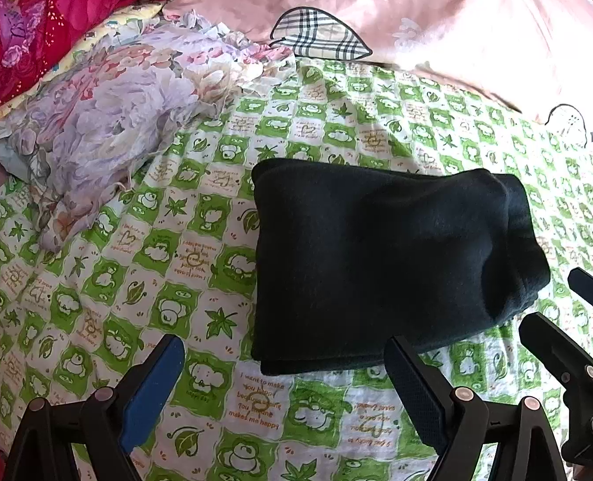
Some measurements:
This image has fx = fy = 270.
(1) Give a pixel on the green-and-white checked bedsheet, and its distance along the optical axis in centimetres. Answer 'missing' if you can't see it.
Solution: (210, 411), 15 centimeters
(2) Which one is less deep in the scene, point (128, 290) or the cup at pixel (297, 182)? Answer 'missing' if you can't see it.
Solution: missing
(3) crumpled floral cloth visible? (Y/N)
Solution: Y
